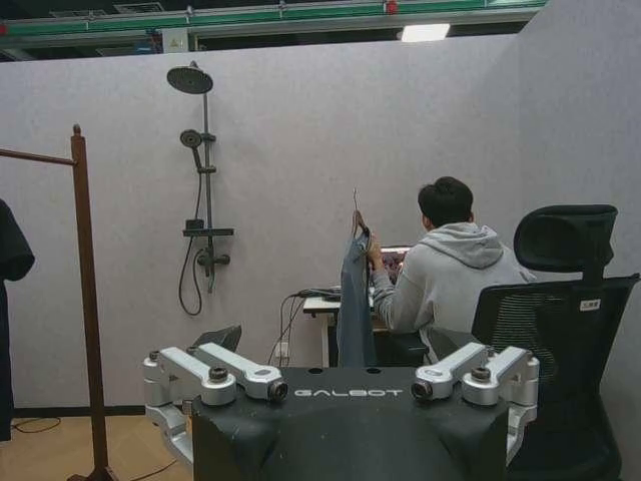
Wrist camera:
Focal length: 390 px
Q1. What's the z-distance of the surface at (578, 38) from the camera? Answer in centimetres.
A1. 173

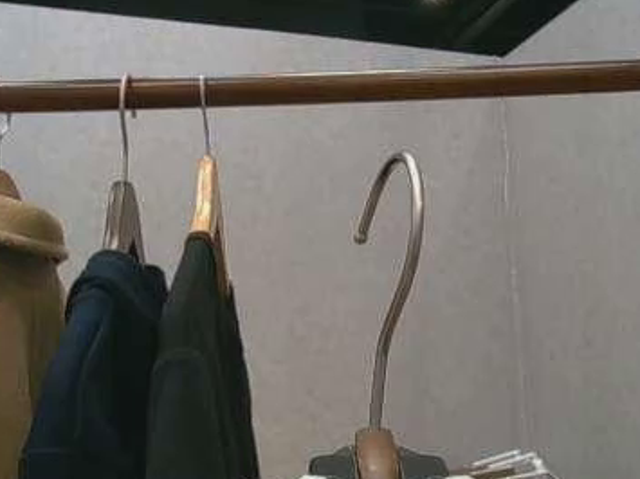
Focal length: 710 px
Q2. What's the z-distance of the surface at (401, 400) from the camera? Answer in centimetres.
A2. 221

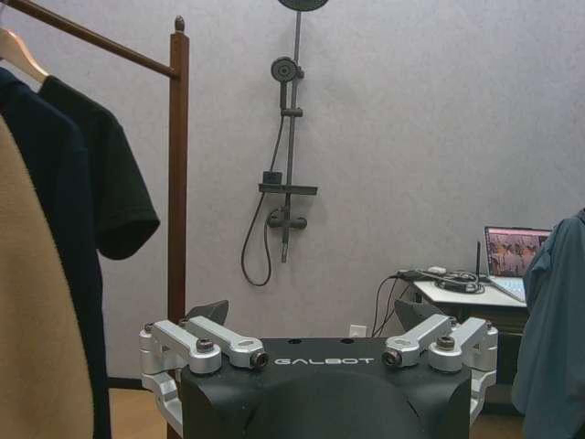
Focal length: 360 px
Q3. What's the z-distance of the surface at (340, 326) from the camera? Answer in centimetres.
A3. 186

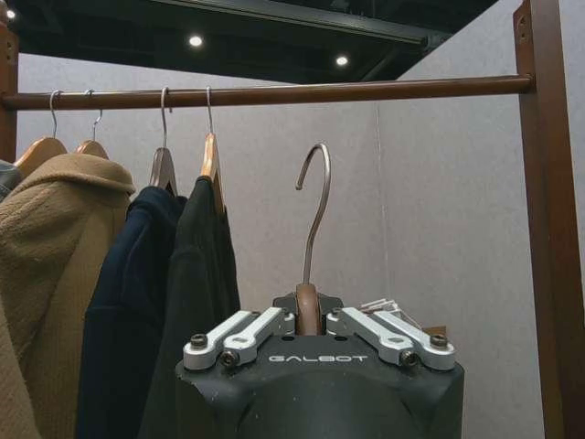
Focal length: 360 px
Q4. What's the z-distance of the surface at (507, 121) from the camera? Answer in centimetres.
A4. 120

